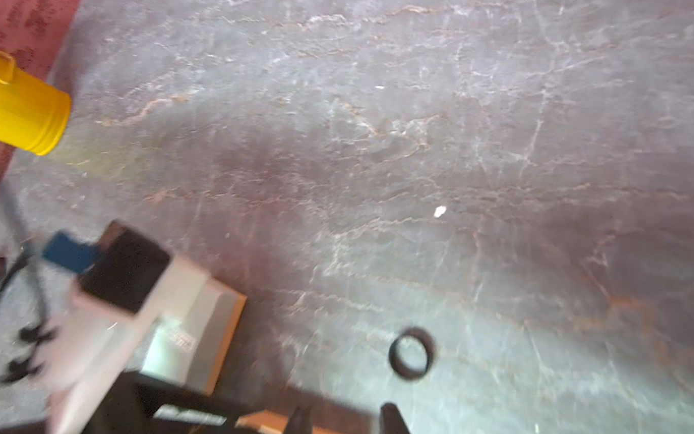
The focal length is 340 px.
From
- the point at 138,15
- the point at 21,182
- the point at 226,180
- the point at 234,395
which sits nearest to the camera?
the point at 234,395

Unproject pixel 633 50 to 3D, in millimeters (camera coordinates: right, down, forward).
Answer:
(148, -80, 184)

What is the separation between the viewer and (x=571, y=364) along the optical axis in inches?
6.35

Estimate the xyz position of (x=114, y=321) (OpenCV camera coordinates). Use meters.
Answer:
(-0.100, 0.042, 0.143)

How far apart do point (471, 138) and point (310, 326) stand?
151 mm

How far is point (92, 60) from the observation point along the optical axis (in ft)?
1.558

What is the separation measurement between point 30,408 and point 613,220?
52.7cm

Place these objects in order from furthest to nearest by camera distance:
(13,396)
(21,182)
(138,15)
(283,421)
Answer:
1. (21,182)
2. (138,15)
3. (13,396)
4. (283,421)

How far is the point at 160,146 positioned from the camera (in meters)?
0.352

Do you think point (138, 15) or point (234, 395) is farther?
point (138, 15)

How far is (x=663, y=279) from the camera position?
15.5cm

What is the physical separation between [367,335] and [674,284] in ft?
0.485

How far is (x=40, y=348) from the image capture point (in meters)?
0.136

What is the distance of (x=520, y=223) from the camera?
0.612 ft

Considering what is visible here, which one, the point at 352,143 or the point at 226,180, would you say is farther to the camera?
the point at 226,180

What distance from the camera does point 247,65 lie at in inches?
12.65

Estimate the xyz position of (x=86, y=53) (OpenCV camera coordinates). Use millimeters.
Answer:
(-374, -217, 490)

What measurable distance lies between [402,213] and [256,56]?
0.676 feet

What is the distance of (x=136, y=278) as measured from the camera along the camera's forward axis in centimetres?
14.8

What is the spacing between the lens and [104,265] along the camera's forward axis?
0.461 ft

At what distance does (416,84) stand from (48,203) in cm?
48.2

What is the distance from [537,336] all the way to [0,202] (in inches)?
27.79

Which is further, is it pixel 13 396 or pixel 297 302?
pixel 13 396
